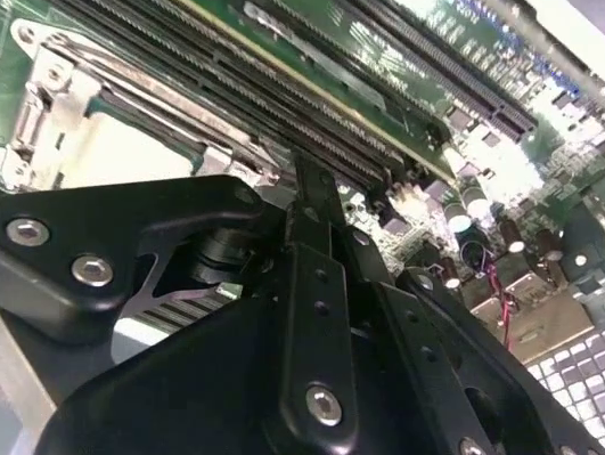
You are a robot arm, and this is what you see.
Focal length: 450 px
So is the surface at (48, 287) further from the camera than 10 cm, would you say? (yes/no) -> No
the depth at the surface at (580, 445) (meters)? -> 0.086 m
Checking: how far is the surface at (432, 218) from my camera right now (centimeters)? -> 18.3 cm
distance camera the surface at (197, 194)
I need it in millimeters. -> 102 mm
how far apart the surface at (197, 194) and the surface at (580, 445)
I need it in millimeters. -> 89 mm
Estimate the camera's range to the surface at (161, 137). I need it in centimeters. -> 15.4 cm
